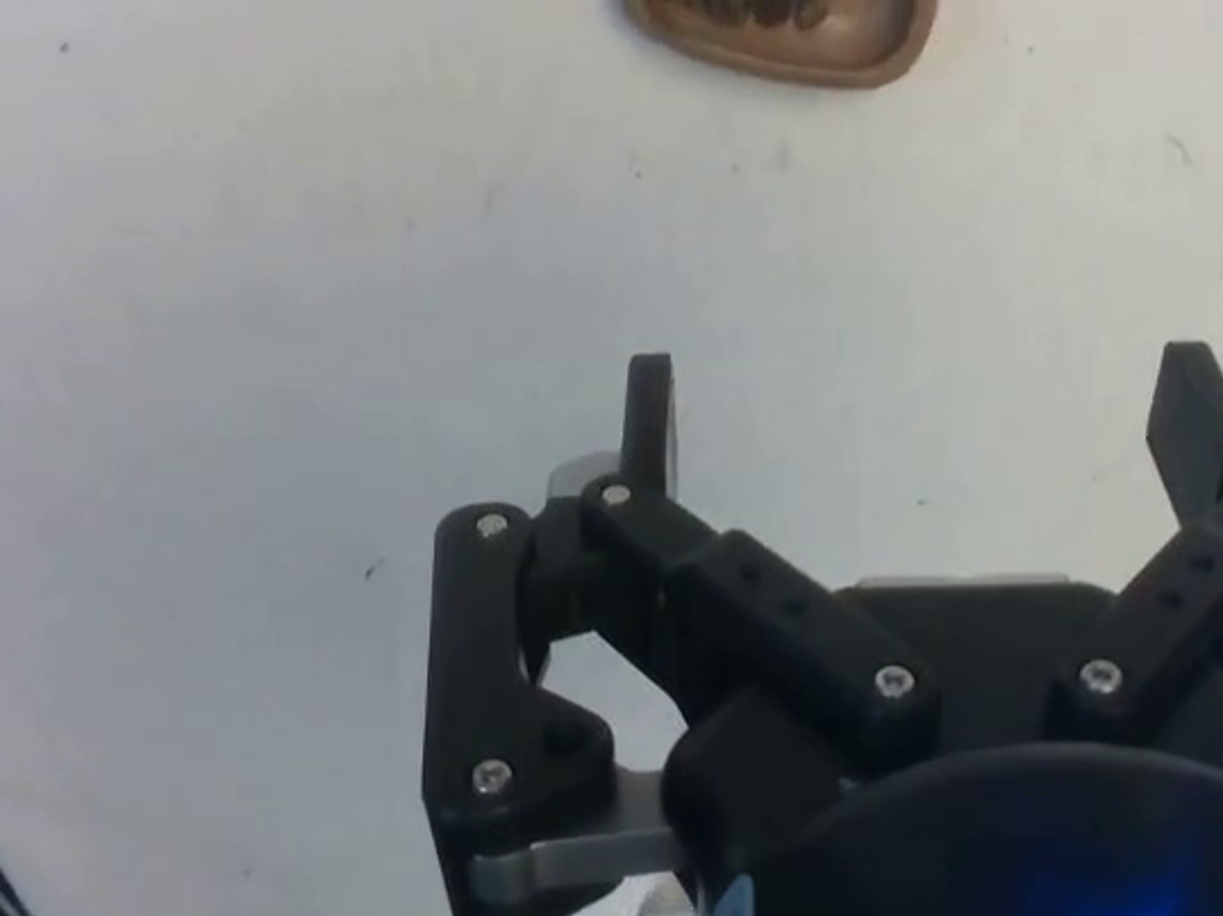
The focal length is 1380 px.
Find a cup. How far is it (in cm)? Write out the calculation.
Location: (785, 35)
Opposite edges: (667, 44), (924, 44)
Apparent span = 924 - 667 = 257 px
Actual span: about 8.0 cm
Depth = focal length * actual span / apparent span = 1380 * 8.0 / 257 = 43.0 cm
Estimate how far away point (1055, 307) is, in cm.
50.5
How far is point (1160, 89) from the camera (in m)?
0.455
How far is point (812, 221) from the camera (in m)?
0.483
